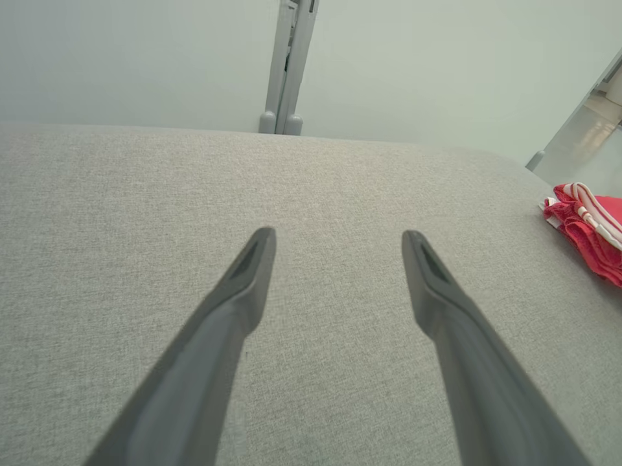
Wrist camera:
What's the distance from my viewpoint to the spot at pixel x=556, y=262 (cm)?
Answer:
37.6
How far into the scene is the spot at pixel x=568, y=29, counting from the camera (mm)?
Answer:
783
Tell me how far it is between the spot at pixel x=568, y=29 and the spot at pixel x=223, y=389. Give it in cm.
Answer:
118.5
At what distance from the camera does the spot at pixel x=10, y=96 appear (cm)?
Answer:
59.5
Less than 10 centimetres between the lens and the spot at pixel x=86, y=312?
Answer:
No.
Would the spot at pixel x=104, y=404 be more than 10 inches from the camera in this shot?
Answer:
No.
